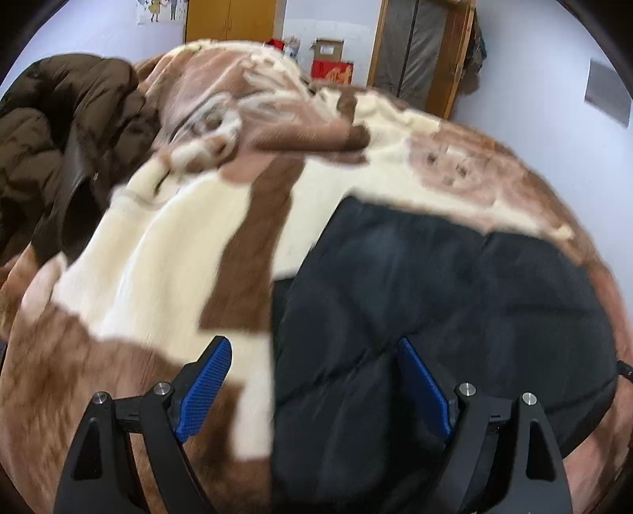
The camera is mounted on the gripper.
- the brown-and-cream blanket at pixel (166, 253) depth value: 231mm.
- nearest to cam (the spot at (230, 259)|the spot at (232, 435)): The spot at (232, 435).
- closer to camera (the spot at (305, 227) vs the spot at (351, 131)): The spot at (305, 227).
